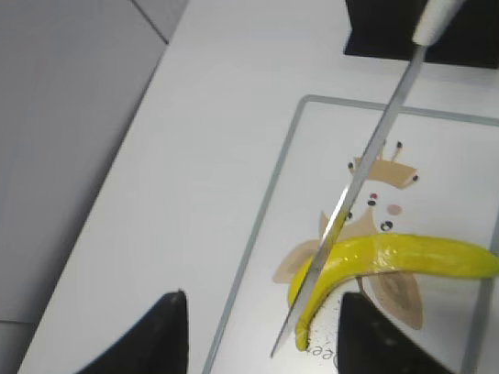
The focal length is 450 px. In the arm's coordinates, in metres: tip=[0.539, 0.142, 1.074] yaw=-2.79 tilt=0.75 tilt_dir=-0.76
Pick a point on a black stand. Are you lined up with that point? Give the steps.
Black stand: at (472, 41)
Where the gripper would land, going straight down: (388, 341)
Gap right in the image ≈ 0.093 m
Gap up in the image ≈ 0.262 m
Image right, in the arm's axes = (cos(yaw), sin(yaw)) = (cos(-2.79), sin(-2.79)) = (-0.939, -0.344)
Image up, in the arm's axes = (-sin(yaw), cos(yaw)) = (0.344, -0.939)
Move = gap right * image right + gap up * image up = 0.093 * (-0.939, -0.344) + 0.262 * (0.344, -0.939) = (0.003, -0.278) m
New position = tip + move = (0.539, 0.142) + (0.003, -0.278) = (0.542, -0.136) m
Length of the move = sqrt(0.003^2 + (-0.278)^2) = 0.278 m
Lined up (within 0.02 m)? 0.278 >= 0.02, so no
